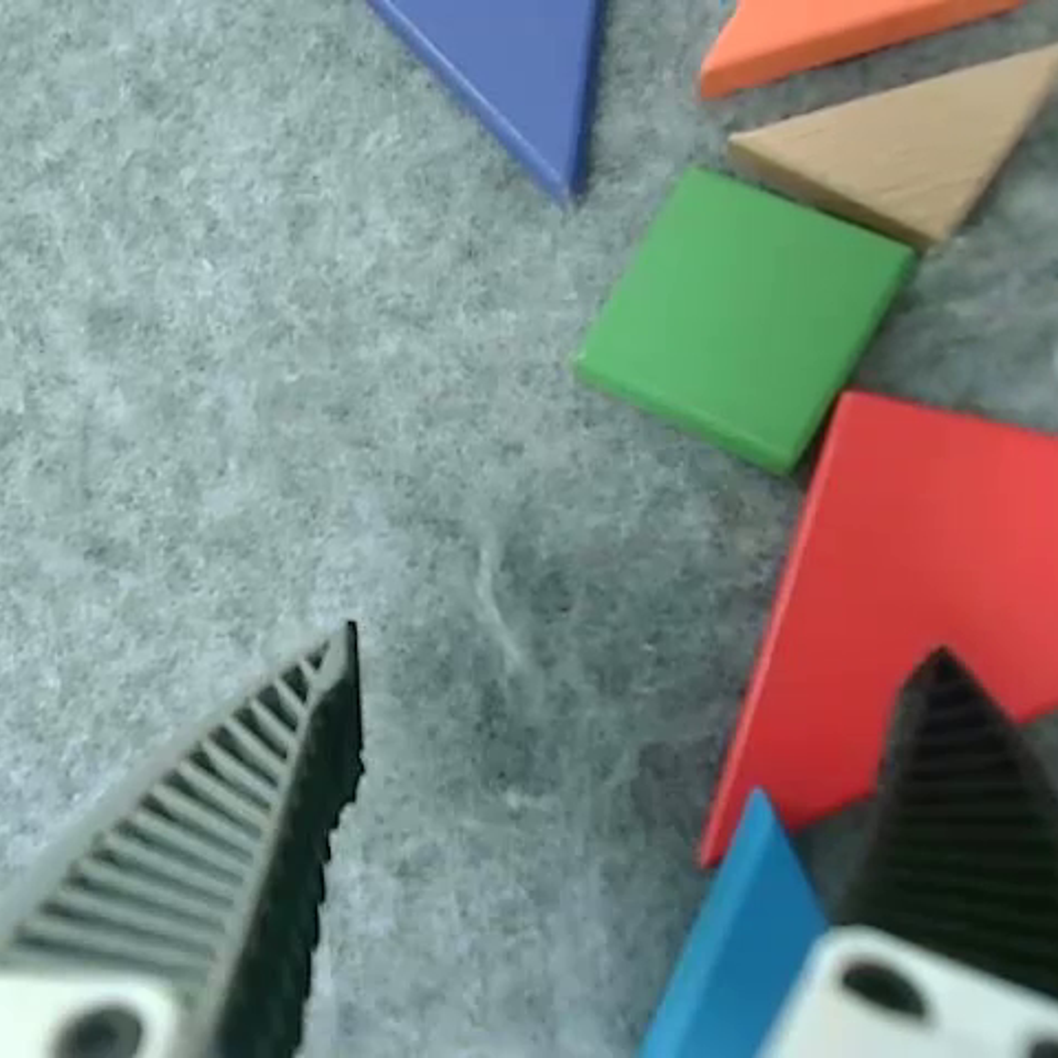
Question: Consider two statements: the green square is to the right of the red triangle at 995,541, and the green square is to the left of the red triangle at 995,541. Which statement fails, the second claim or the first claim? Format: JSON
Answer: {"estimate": "the first claim"}

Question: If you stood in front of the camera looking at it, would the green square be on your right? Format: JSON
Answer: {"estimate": "no"}

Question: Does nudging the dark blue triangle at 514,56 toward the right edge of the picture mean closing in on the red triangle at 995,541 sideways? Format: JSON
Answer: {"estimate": "yes"}

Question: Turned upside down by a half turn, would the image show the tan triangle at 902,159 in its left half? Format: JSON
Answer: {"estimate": "yes"}

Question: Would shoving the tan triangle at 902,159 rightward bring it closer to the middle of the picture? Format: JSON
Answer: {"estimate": "no"}

